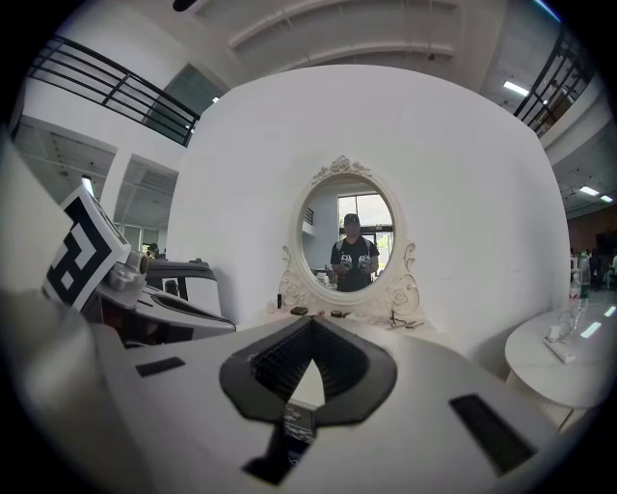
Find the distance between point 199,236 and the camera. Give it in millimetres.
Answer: 1085 millimetres
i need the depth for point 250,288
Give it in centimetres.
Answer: 81.1 centimetres
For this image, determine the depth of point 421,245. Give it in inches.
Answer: 20.4 inches
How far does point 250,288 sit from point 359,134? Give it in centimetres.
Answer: 105.8 centimetres
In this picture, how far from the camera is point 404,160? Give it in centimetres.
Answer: 56.1 centimetres
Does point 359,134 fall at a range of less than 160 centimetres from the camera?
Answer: yep
